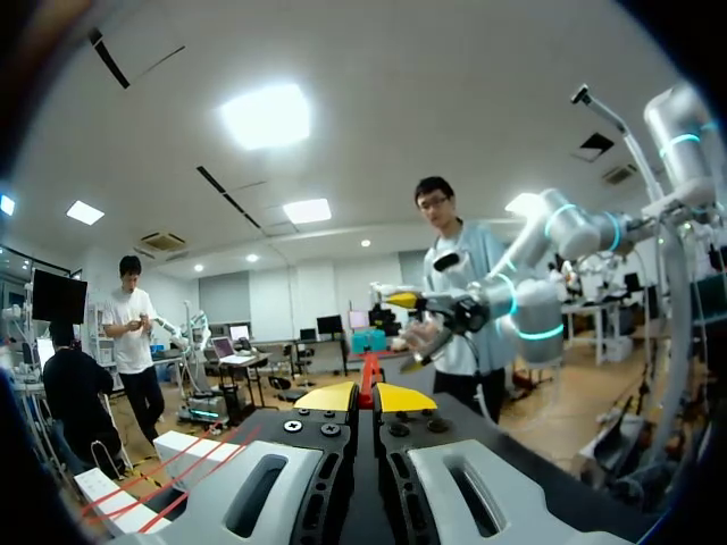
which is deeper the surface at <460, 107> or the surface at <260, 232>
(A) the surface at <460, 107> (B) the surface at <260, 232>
(B) the surface at <260, 232>
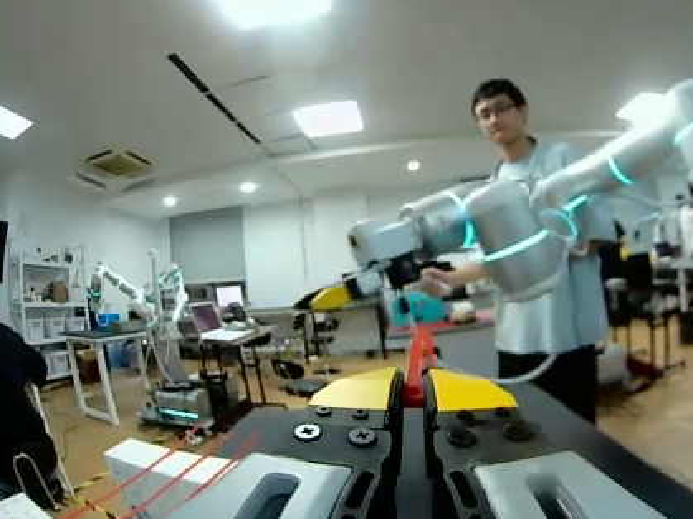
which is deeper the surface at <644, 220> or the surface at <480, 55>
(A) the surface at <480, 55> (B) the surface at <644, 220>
(B) the surface at <644, 220>
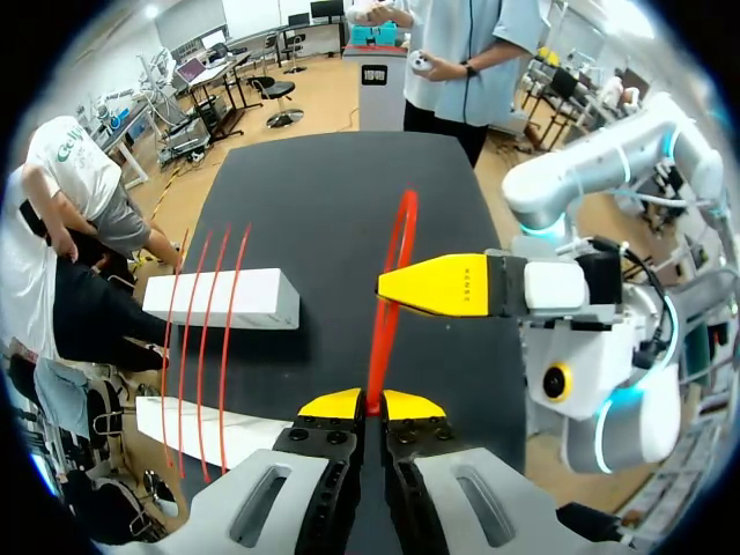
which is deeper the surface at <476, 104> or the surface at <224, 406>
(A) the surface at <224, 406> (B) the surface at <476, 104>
(B) the surface at <476, 104>
